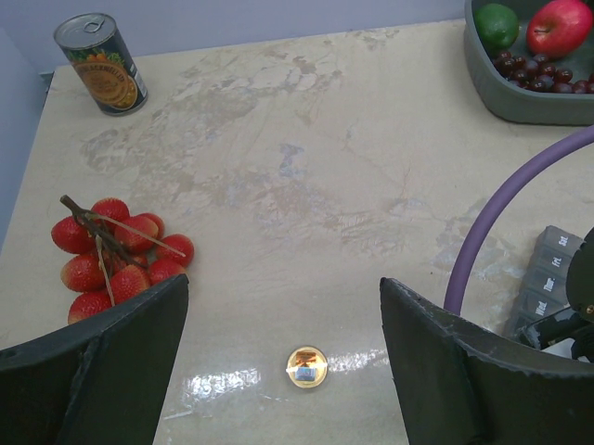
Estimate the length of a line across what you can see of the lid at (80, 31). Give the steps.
Actual size ≈ 7.4 cm
Edge pixels: (54, 37), (116, 25)
Size in pixels = √((116 − 54)² + (37 − 25)²) = 63 px
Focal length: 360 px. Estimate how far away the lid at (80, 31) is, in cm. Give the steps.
Distance = focal length × actual size ÷ size in pixels = 360 × 7.4 ÷ 63 = 42.3 cm
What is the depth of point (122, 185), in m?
0.455
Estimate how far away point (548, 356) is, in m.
0.074
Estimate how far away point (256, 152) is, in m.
0.477
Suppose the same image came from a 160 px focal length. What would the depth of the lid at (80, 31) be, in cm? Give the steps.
Distance = focal length × actual size ÷ size in pixels = 160 × 7.4 ÷ 63 = 18.8 cm
